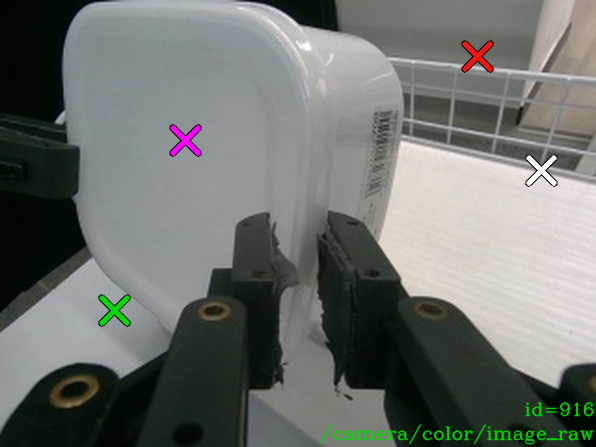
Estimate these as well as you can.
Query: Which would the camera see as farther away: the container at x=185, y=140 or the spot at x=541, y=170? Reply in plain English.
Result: Comparing the spot at x=541, y=170 and the container at x=185, y=140, the more distant object is the spot at x=541, y=170.
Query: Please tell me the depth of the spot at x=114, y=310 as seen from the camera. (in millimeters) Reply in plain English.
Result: From where the picture was taken, the spot at x=114, y=310 is about 464 mm away.
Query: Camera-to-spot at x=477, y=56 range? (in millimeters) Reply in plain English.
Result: Looking through the camera, the spot at x=477, y=56 is about 1493 mm away.
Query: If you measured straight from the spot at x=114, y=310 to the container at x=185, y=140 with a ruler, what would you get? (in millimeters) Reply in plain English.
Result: The distance of the spot at x=114, y=310 from the container at x=185, y=140 is about 386 mm.
